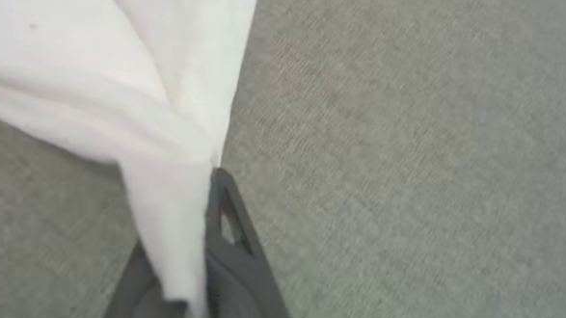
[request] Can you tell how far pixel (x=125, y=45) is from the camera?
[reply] 10.6 centimeters.
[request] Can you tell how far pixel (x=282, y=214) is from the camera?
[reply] 15.7 centimeters.
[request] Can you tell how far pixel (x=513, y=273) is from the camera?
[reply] 18.0 centimeters.
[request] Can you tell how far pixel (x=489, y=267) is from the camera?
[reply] 17.7 centimeters.
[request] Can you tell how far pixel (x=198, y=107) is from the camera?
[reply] 11.4 centimeters.
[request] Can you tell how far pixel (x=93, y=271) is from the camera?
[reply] 13.0 centimeters.
